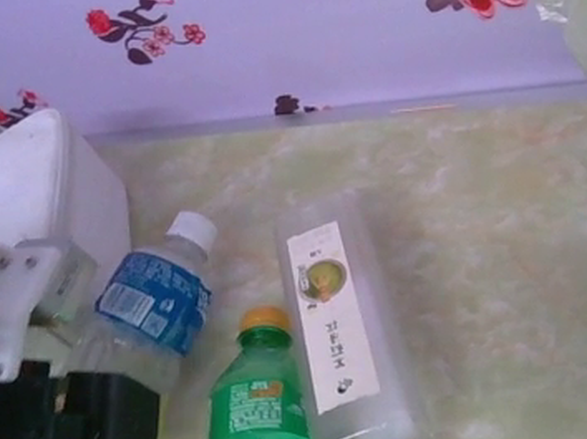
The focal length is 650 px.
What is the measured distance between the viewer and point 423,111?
51.5 centimetres

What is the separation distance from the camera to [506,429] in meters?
0.318

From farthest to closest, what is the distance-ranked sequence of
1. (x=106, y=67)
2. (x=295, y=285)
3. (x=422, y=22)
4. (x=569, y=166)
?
(x=106, y=67) → (x=422, y=22) → (x=569, y=166) → (x=295, y=285)

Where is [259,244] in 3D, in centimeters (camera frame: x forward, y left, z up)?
(49.4, 2.5, -1.9)

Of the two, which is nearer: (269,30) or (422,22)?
(422,22)

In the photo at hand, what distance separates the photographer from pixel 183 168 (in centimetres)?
60.4

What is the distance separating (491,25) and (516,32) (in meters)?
0.019

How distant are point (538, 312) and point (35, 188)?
0.362m

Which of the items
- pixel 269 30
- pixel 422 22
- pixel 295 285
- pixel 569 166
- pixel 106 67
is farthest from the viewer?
pixel 106 67

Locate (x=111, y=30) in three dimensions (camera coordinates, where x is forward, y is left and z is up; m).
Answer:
(0.623, 0.162, 0.169)

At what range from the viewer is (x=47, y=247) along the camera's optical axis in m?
0.337

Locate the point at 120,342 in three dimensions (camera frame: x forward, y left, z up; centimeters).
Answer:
(40.5, 10.5, -7.6)

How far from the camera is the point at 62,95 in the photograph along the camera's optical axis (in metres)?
0.719

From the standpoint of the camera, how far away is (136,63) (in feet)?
2.111

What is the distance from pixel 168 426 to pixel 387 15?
1.113ft

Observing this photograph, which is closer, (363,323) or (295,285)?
(363,323)

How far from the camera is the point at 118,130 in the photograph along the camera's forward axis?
2.404ft

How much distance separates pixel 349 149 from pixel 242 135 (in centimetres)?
11.8

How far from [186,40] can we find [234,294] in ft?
0.825

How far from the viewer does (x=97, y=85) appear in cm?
68.7

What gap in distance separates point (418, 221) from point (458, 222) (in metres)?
0.029

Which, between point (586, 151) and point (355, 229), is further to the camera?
point (586, 151)

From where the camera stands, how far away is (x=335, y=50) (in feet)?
1.802
